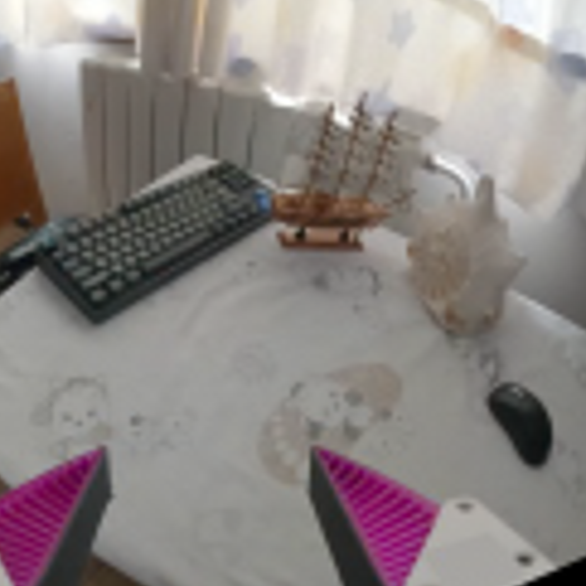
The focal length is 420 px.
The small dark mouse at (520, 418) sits 17.8 in from the camera.
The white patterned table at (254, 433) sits 15.4 in from the camera.
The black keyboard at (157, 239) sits 19.9 in from the camera.
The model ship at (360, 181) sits 23.0 in from the camera.
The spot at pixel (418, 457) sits 16.3 in from the camera.
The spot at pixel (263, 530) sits 12.7 in from the camera.
